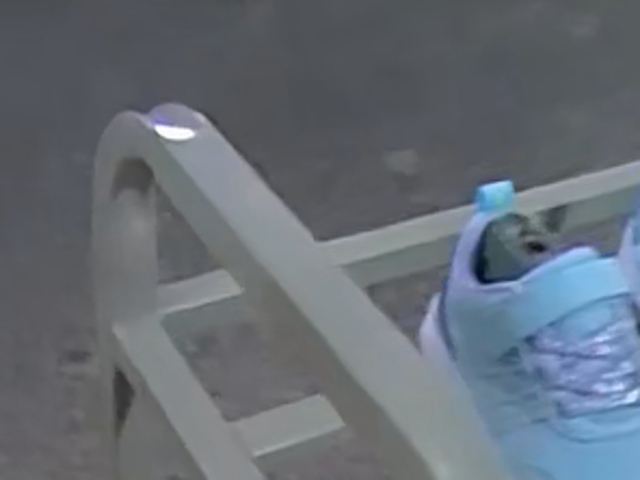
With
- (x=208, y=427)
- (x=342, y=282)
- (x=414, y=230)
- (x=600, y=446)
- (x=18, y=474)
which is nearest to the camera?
(x=342, y=282)

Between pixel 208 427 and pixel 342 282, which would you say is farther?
pixel 208 427

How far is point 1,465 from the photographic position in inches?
75.37

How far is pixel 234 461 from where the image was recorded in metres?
0.473

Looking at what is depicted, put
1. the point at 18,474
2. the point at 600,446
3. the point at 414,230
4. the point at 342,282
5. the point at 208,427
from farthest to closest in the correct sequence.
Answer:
1. the point at 18,474
2. the point at 414,230
3. the point at 208,427
4. the point at 600,446
5. the point at 342,282

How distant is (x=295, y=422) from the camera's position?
0.485 metres

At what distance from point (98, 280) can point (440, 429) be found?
7.93 inches

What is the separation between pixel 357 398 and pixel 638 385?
0.531ft

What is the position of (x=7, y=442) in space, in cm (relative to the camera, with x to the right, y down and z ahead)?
(-49.6, 32.1, 201.5)

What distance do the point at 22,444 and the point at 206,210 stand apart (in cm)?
171.5

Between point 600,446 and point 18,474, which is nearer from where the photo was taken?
point 600,446

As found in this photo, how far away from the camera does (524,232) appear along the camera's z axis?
0.475 m

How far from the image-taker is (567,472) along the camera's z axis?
17.15 inches

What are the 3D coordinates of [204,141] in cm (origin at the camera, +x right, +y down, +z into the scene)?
(-3.9, -3.3, 42.6)

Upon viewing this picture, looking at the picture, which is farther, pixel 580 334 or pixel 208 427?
pixel 208 427

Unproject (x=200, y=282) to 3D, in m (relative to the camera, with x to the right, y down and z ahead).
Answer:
(-0.052, 0.018, 0.544)

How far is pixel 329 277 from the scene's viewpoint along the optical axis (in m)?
0.354

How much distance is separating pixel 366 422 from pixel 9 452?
1750 mm

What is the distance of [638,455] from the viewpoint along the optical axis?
0.428 meters

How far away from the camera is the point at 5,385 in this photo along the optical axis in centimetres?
216.5

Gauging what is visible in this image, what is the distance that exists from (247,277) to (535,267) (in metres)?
0.138

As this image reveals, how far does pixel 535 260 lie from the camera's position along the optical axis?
46.7cm

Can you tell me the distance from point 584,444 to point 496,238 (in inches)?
3.51
